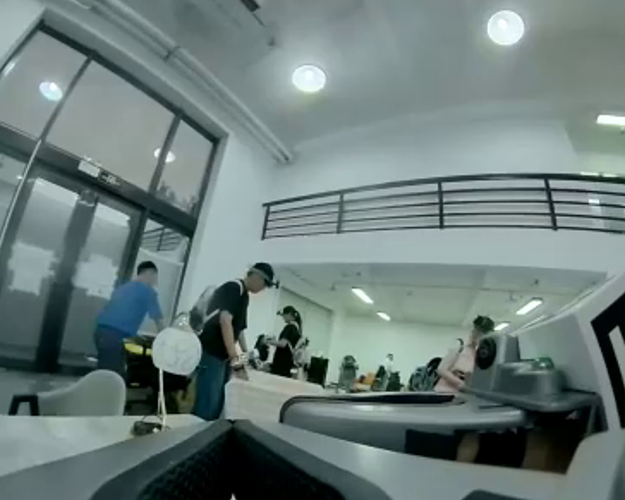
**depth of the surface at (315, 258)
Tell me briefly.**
411cm, roughly.

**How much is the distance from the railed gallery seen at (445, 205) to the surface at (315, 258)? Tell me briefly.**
Close to 200cm.

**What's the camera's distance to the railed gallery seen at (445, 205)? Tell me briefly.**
369cm, roughly.

